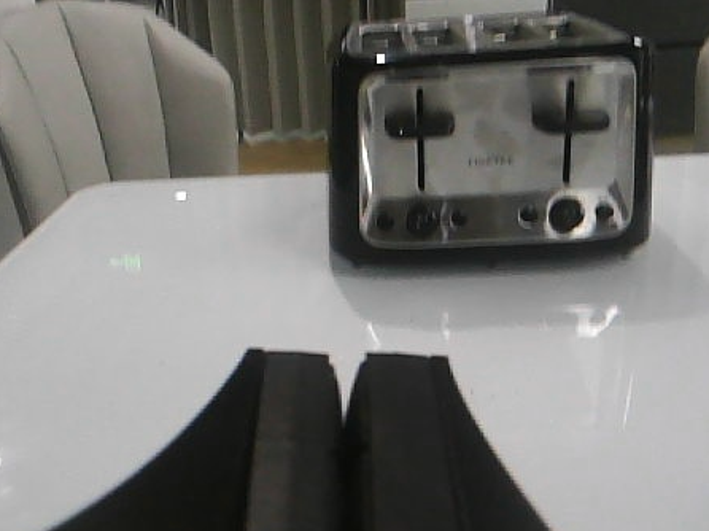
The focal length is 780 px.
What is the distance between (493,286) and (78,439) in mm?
325

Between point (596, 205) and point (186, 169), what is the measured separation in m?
1.215

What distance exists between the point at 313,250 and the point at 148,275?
14.7 cm

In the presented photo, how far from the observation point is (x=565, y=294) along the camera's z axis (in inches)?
23.64

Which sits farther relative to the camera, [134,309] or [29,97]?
[29,97]

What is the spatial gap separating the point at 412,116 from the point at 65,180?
3.603ft

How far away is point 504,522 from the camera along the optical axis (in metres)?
0.081

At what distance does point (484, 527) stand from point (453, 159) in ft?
1.804

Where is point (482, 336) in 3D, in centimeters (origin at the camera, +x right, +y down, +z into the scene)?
(8.9, 4.9, 54.7)

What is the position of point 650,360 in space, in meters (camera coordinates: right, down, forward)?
(0.190, 0.060, 0.507)

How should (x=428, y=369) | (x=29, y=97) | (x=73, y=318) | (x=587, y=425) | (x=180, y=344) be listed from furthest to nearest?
(x=29, y=97)
(x=73, y=318)
(x=180, y=344)
(x=587, y=425)
(x=428, y=369)

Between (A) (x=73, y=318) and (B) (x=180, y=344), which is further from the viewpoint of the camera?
(A) (x=73, y=318)

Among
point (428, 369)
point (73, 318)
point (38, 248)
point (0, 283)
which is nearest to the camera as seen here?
point (428, 369)

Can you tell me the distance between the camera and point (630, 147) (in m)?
0.607

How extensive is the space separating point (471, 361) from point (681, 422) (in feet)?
0.426

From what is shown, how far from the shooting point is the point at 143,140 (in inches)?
64.37

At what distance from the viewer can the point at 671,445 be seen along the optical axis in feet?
1.396

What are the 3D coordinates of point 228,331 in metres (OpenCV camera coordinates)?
(-0.092, 0.048, 0.572)

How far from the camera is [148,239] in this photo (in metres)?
0.753

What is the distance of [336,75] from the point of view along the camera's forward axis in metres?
0.597

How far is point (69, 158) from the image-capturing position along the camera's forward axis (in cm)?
152.1

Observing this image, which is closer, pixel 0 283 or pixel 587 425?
pixel 587 425

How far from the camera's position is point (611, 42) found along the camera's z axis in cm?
58.5
